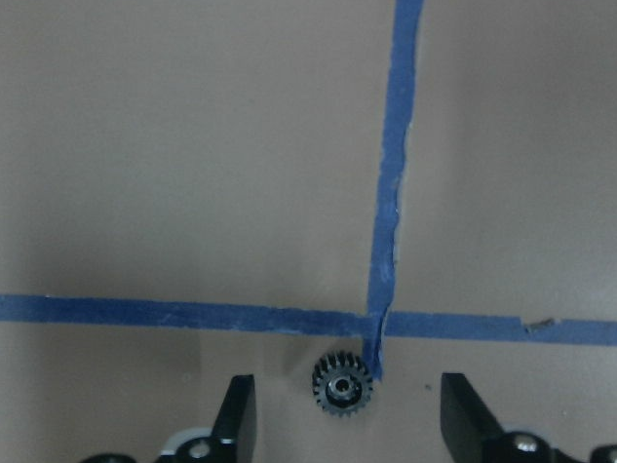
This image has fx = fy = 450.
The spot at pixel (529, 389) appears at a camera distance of 17.7 cm.
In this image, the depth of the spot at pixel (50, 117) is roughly 15.6 cm.
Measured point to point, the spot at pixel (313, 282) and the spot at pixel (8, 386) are 12.0 cm apart.
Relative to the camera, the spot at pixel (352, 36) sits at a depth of 15.6 cm.
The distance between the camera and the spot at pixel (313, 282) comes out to 16.7 cm.
